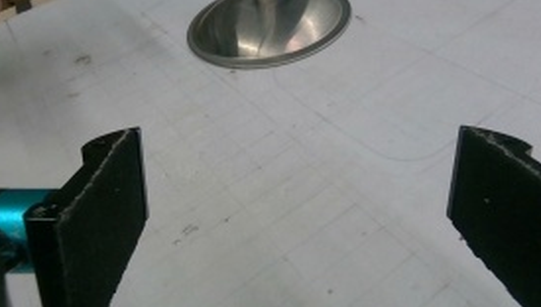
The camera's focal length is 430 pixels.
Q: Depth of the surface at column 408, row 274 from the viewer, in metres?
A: About 0.195 m
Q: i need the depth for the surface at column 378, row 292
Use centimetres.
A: About 19.2 cm
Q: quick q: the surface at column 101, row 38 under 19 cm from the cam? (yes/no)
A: No
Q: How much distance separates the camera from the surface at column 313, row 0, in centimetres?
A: About 38.5 cm
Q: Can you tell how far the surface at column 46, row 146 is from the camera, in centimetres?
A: About 30.5 cm
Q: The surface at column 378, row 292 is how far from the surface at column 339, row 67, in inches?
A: About 6.9 in
